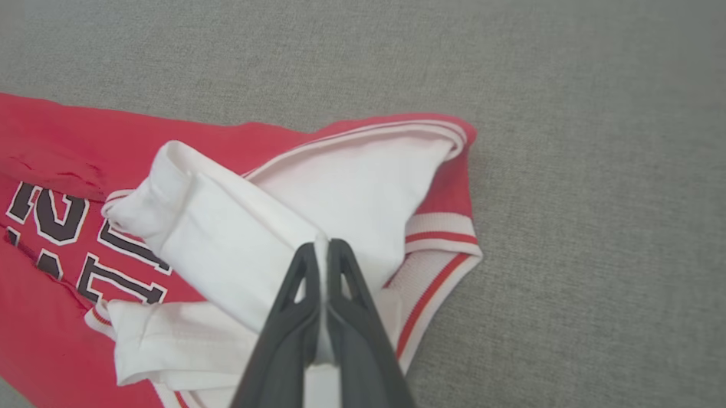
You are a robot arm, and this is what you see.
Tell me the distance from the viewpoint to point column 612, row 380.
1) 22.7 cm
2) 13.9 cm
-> 2) 13.9 cm
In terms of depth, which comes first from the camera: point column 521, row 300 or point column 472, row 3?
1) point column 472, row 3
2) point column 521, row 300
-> 2) point column 521, row 300
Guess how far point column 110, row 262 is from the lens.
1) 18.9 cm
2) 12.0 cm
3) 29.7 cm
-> 1) 18.9 cm
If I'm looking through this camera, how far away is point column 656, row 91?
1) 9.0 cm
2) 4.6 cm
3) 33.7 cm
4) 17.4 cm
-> 4) 17.4 cm
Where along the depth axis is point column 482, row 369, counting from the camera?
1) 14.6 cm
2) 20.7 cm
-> 1) 14.6 cm
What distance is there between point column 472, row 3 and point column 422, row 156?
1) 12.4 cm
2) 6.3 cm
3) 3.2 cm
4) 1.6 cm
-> 1) 12.4 cm
